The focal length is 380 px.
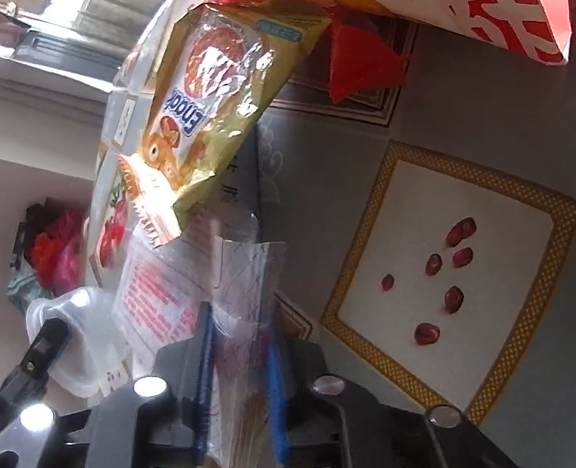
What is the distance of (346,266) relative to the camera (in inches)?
5.19

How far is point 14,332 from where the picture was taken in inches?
48.05

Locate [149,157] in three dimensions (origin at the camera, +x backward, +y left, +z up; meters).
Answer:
(-0.169, 0.066, 0.037)

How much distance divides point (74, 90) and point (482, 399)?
1.397 meters

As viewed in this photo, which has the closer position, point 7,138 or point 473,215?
point 473,215

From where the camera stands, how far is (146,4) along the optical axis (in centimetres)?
196.2

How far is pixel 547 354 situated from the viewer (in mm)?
75

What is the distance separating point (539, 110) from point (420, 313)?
69mm

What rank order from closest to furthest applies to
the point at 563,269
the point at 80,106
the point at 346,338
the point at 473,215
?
the point at 563,269 < the point at 473,215 < the point at 346,338 < the point at 80,106

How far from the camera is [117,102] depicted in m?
0.485

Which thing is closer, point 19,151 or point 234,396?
point 234,396

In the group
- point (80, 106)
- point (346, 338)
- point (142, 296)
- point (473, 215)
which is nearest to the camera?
point (473, 215)

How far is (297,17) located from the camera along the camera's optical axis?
0.407 feet

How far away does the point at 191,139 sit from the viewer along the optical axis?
14.9 centimetres

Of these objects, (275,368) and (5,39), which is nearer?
(275,368)

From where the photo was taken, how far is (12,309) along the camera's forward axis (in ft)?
3.900

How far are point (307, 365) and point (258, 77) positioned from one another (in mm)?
99

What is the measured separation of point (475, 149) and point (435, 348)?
0.058 meters

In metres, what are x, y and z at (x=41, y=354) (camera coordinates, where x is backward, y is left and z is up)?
(-0.219, 0.174, -0.089)

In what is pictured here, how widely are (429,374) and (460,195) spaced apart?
0.173 ft

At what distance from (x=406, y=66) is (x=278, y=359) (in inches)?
4.13

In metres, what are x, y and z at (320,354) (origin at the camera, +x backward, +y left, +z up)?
(-0.095, -0.009, -0.032)

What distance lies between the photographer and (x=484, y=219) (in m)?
0.095
